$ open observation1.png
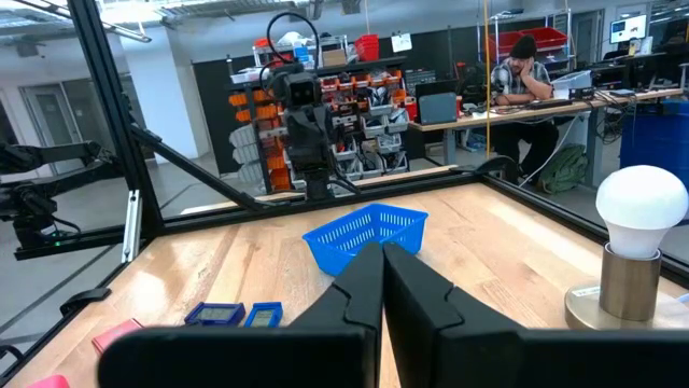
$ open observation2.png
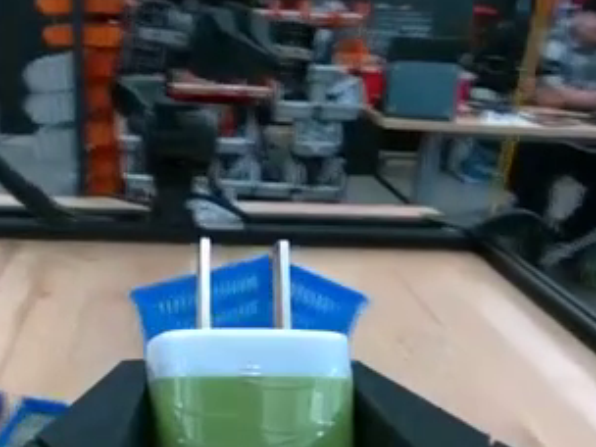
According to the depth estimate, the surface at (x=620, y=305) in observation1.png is 0.31 m from the camera.
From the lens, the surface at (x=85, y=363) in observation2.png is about 0.46 m away.
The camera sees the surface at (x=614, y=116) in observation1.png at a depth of 2.63 m.
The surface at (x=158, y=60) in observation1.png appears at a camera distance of 4.20 m.
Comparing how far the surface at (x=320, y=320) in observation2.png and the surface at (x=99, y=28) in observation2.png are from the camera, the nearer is the surface at (x=320, y=320) in observation2.png.
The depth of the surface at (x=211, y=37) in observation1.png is 4.17 m.
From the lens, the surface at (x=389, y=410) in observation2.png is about 0.08 m away.
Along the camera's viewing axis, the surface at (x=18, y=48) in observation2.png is 3.39 m out.
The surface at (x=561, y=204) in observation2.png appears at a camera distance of 2.82 m.
